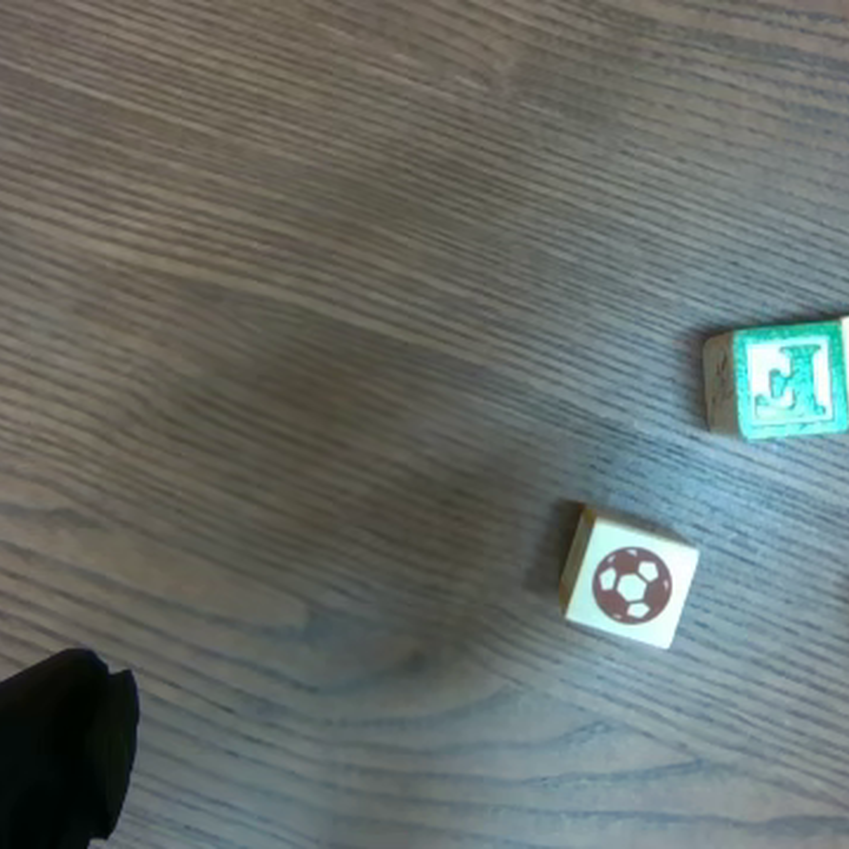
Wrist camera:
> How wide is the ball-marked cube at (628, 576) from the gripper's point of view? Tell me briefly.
Looks like 3.3 centimeters.
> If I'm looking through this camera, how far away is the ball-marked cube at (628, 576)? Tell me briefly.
Maybe 21.1 centimeters.
